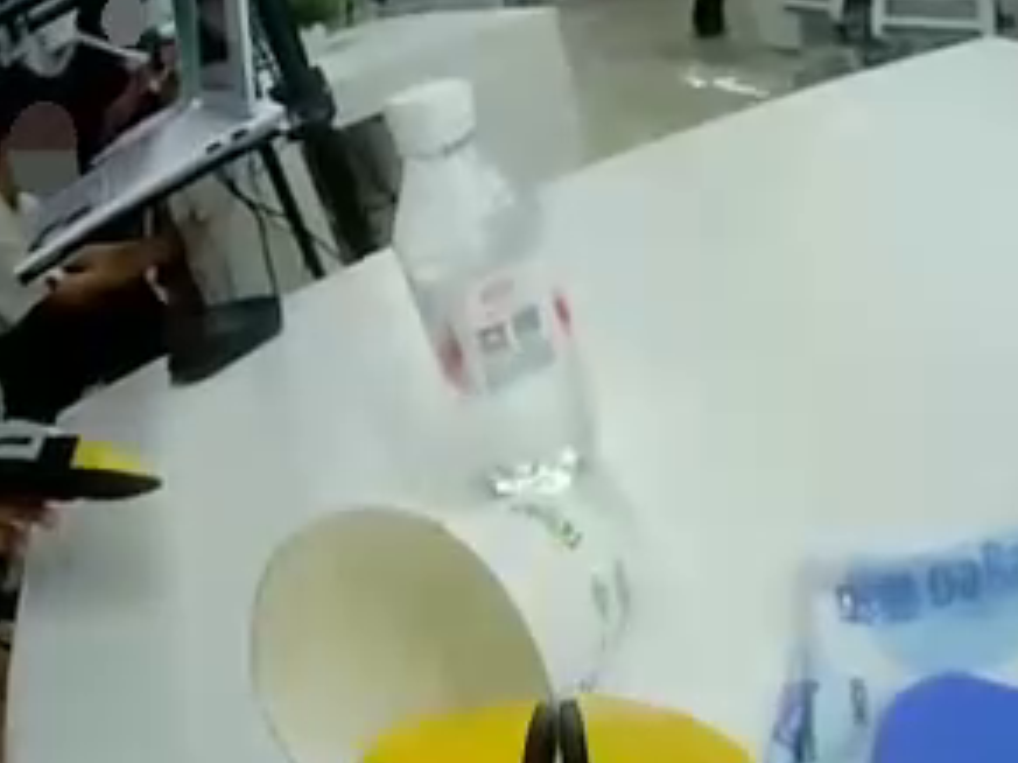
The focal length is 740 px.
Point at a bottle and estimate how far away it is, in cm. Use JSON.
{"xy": [470, 236], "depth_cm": 25.8}
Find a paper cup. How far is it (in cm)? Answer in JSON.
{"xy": [393, 617], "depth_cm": 13.6}
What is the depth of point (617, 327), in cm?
42.2
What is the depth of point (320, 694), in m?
0.142
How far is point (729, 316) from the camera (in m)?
0.406
